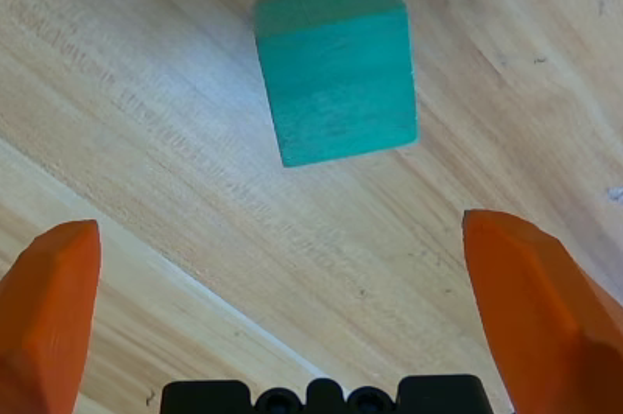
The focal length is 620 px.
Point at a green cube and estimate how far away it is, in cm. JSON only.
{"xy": [334, 44], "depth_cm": 16.1}
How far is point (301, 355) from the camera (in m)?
0.280
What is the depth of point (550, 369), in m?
0.103
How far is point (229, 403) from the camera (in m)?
0.077
